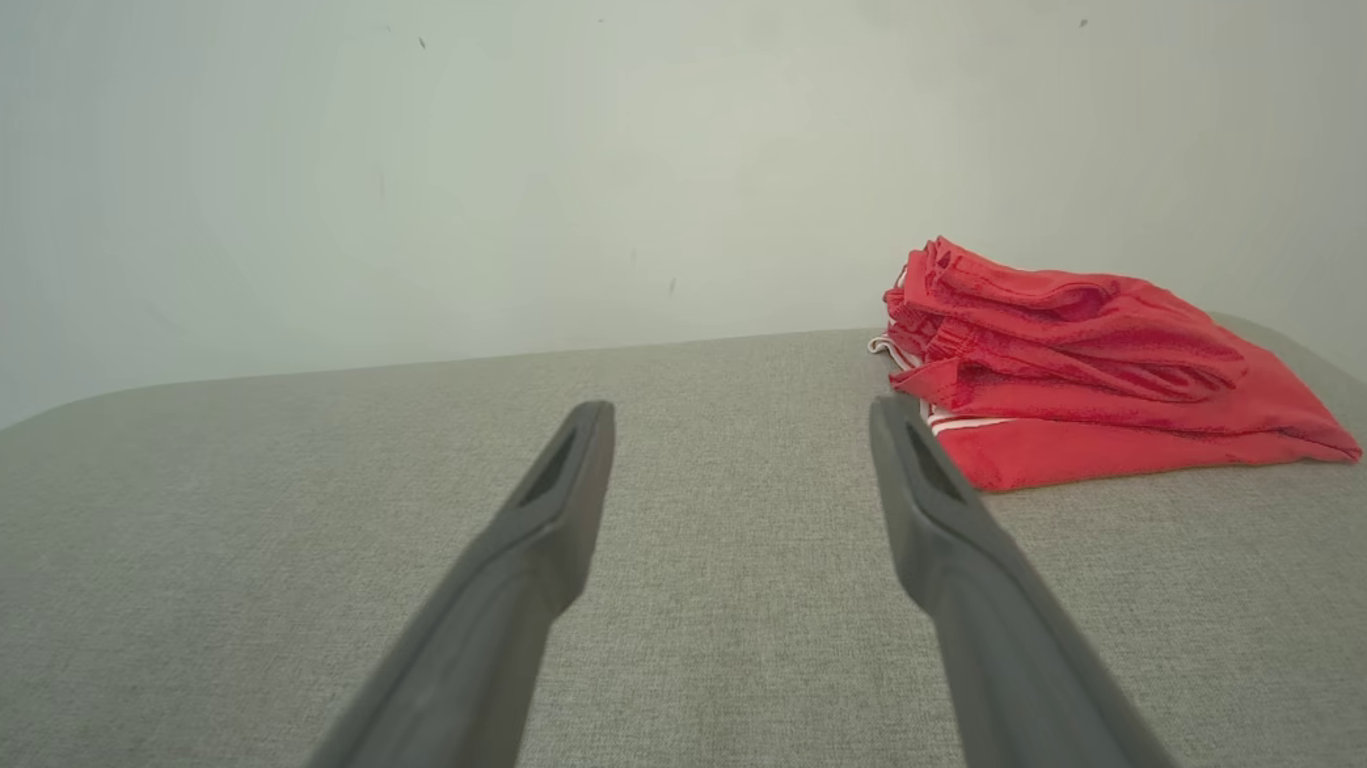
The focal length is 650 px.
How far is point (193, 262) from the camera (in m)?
0.654
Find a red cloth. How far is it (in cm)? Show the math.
Pixel: (1081, 379)
Edge pixels: (1100, 475), (1141, 280)
Apparent size = √((1141 − 1100)² + (475 − 280)²) = 199 px
Actual size ≈ 10.0 cm
Depth = focal length × actual size ÷ apparent size = 650 × 10.0 ÷ 199 = 32.7 cm
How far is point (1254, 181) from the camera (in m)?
0.592
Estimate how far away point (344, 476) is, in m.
0.346
